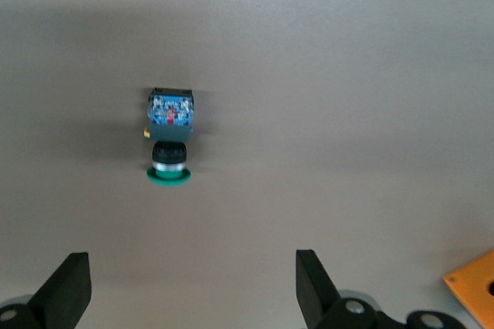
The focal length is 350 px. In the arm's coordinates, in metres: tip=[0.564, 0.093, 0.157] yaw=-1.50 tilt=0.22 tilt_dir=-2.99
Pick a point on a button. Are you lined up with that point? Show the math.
Button: pixel (170, 138)
Going straight down, the gripper lands at: (199, 137)
Offset right in the image ≈ -0.021 m
Offset up in the image ≈ 0.011 m
Image right, in the arm's axes = (cos(yaw), sin(yaw)) = (cos(-1.50), sin(-1.50)) = (0.071, -0.997)
Image up, in the arm's axes = (-sin(yaw), cos(yaw)) = (0.997, 0.071)
Move = offset right × image right + offset up × image up = -0.021 × (0.071, -0.997) + 0.011 × (0.997, 0.071) = (0.009, 0.022) m
New position = tip + move = (0.564, 0.093) + (0.009, 0.022) = (0.573, 0.115) m
Distance to move = √(0.009² + 0.022²) = 0.024 m
Lined up (within 0.02 m)? 0.024 ≥ 0.02, so no
